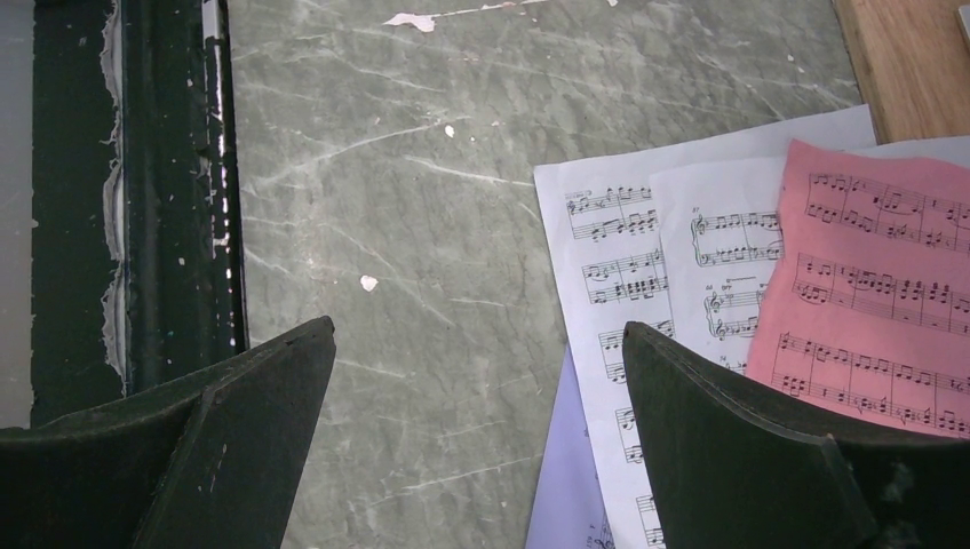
**Right or left: which way to slide the gripper toward the white page at pixel 601,228?**
Right

**How far forward must the end effector still travel before its fingertips draw level with the white page at pixel 601,228?**
0.129 m

